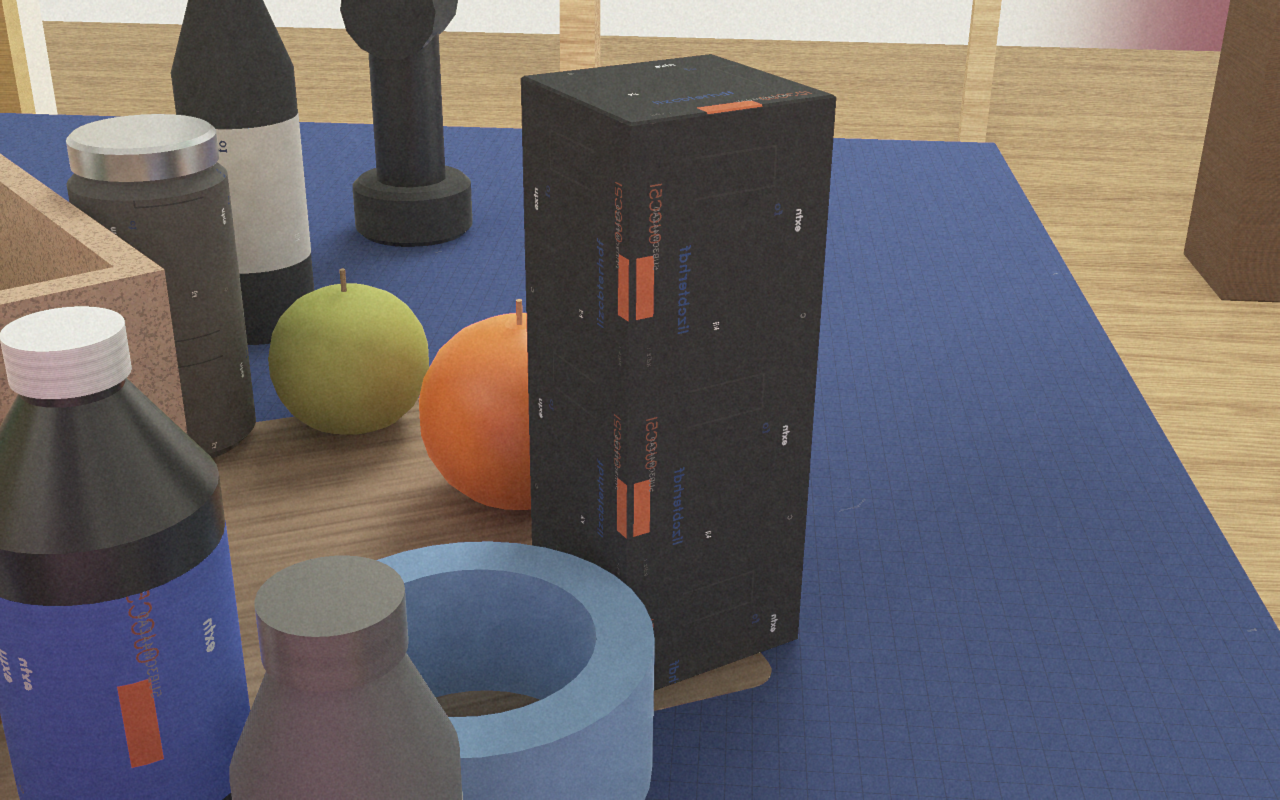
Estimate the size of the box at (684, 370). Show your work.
Physical size ≈ 20.6 cm
Edges: (677, 58), (692, 676)
Size in the image = √((692 - 677)² + (676 - 58)²) = 618 px
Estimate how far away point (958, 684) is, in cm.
48.7
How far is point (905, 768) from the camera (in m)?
0.447
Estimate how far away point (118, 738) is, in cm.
37.9
